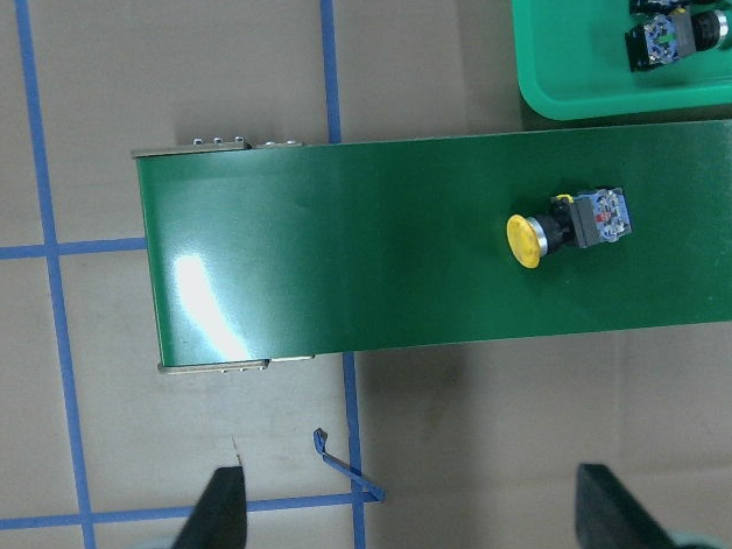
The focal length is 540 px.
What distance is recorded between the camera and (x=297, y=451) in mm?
477

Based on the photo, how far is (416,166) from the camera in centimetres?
37.8

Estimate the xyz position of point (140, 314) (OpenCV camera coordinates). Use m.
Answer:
(-0.190, 0.033, 0.457)

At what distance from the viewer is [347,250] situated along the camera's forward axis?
38.3 cm

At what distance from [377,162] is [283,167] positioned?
0.065 metres

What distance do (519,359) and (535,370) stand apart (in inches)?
0.70

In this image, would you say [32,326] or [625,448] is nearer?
[32,326]

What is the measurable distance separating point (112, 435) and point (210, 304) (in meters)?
0.181

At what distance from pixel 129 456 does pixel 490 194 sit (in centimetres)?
37.6

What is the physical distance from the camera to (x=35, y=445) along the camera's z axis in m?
0.468

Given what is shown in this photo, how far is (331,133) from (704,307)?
1.042ft

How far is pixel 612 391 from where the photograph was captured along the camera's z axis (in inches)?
18.85

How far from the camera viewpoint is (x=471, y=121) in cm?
44.7

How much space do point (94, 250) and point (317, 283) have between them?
20.2 cm

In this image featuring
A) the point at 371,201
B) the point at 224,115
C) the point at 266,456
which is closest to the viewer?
the point at 371,201

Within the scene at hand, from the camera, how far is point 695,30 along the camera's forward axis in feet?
1.358

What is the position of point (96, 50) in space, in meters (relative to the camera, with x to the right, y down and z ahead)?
(-0.215, -0.179, 0.432)

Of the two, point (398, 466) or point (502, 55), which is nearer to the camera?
point (502, 55)

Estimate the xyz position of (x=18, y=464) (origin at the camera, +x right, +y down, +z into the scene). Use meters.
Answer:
(-0.302, 0.165, 0.469)

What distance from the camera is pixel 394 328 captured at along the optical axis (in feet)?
1.281

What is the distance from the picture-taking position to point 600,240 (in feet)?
1.201

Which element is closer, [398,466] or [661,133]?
[661,133]

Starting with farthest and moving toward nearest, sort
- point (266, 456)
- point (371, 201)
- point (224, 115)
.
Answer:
point (266, 456), point (224, 115), point (371, 201)
